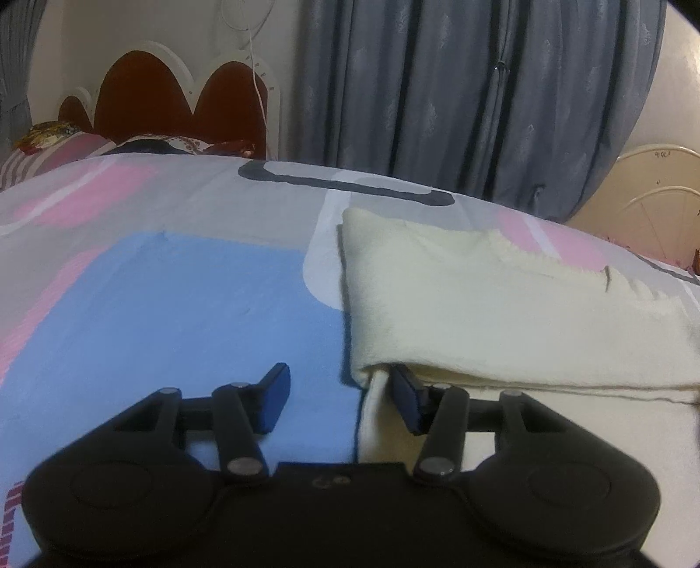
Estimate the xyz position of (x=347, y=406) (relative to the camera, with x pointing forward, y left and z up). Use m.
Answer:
(0.142, -0.003, -0.050)

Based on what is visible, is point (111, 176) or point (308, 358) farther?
point (111, 176)

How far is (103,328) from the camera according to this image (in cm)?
15.4

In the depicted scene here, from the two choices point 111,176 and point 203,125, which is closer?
point 111,176

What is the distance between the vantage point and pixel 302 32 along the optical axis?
91.4 centimetres

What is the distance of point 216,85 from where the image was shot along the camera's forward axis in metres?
1.027

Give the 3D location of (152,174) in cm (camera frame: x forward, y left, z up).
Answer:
(32.6, 22.6, 14.6)

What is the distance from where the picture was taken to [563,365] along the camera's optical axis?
0.166 m

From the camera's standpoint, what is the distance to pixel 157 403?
0.087 meters

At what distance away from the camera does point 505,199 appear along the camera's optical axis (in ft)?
3.485

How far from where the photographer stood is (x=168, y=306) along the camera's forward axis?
0.575ft

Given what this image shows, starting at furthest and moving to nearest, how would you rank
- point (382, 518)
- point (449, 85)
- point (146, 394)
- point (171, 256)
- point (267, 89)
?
point (267, 89), point (449, 85), point (171, 256), point (146, 394), point (382, 518)

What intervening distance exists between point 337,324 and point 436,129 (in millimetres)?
1090

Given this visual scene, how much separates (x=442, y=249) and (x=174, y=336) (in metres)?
0.201

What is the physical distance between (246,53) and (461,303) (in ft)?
4.236

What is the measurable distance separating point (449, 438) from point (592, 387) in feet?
0.509

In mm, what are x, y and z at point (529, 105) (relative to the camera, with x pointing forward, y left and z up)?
(855, -652, 666)

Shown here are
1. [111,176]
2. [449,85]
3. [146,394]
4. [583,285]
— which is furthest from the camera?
[449,85]

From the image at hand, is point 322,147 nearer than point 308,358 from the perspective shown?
No

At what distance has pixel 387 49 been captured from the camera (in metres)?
0.847

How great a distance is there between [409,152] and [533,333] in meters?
1.041

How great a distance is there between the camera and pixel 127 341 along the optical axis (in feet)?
0.494

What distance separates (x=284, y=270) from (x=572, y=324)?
212 mm
